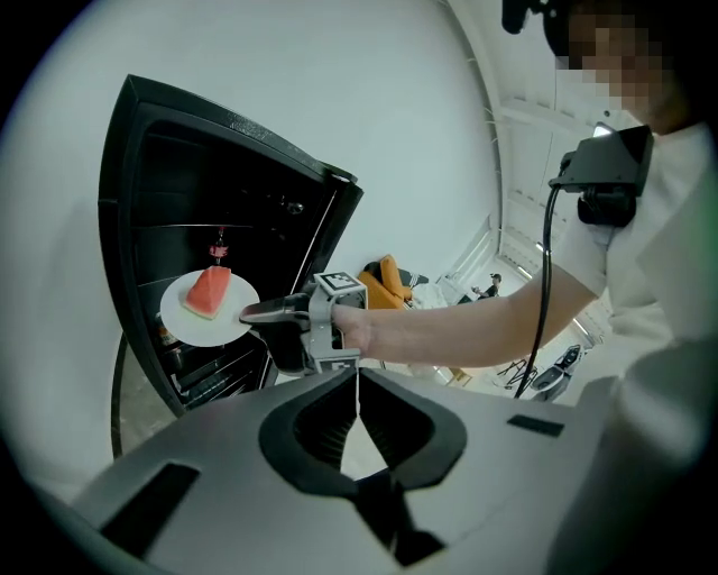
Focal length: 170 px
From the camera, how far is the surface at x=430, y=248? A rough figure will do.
82 inches
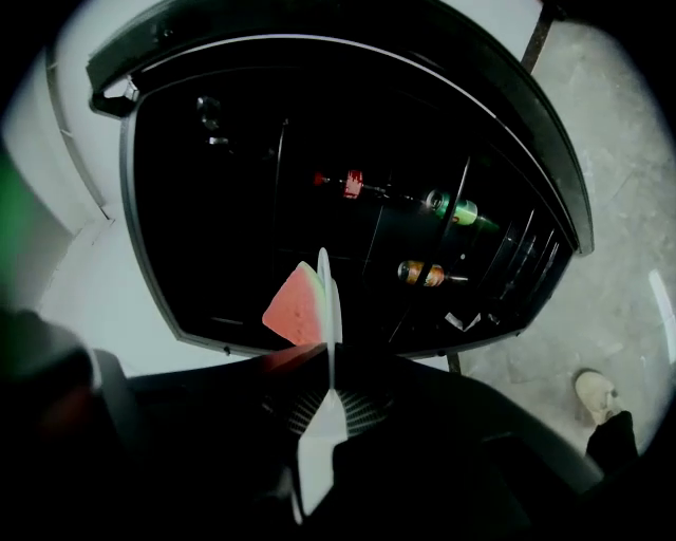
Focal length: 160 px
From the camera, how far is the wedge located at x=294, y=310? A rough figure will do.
6 inches
